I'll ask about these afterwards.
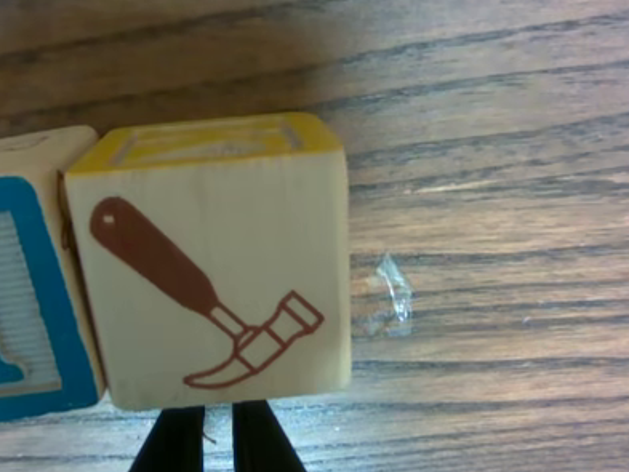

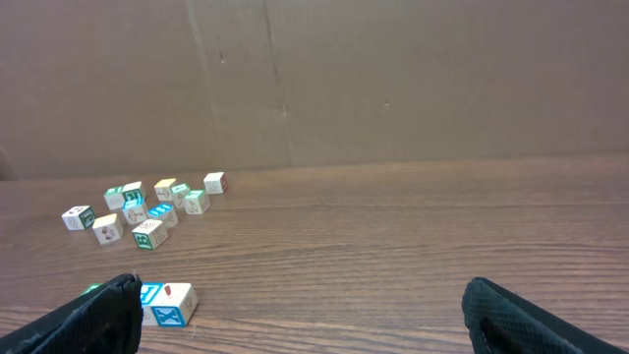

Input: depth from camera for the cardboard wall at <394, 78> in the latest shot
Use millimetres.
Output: 556 millimeters
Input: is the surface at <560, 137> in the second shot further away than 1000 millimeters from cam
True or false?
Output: false
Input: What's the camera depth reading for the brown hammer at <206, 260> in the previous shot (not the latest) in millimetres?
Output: 55 millimeters
